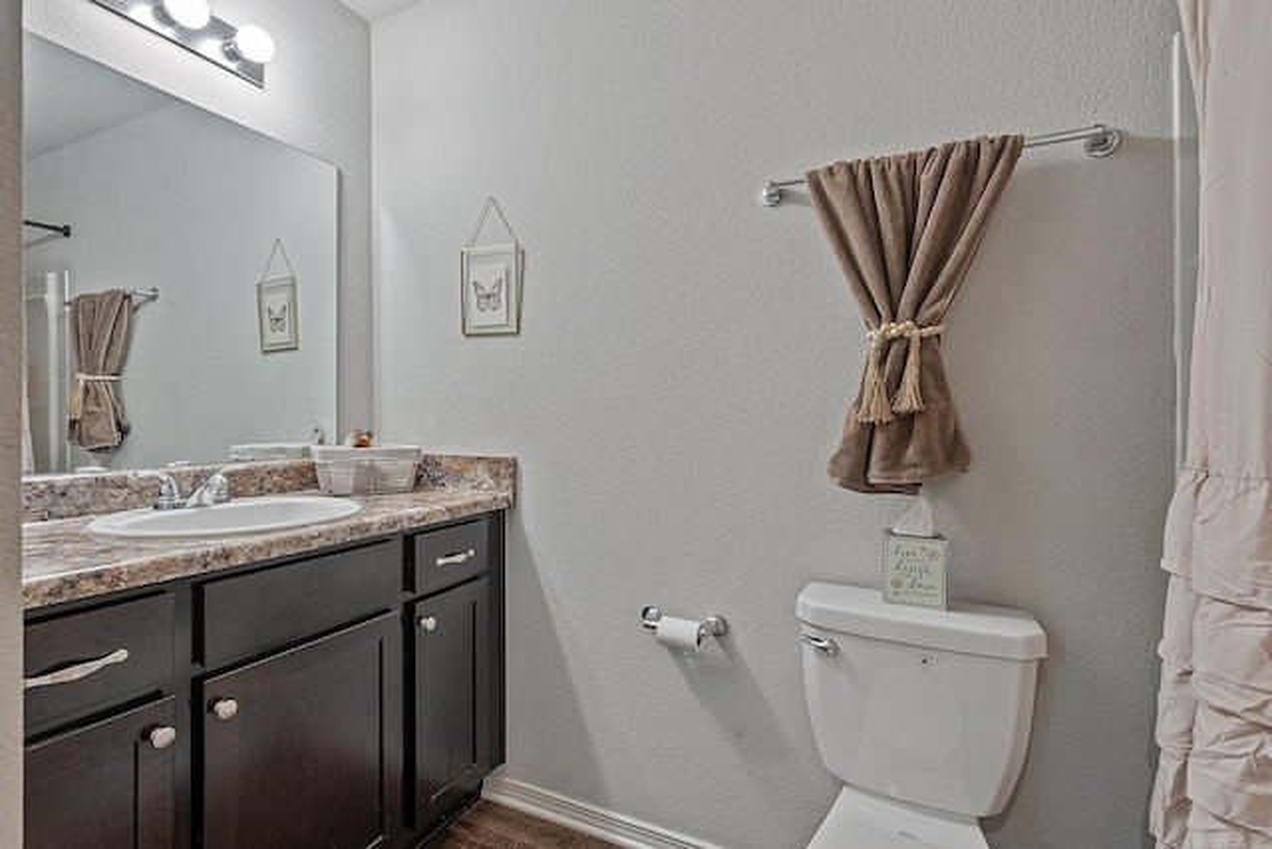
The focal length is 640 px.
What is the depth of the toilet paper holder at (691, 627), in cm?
157.6
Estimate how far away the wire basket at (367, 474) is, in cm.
187.7
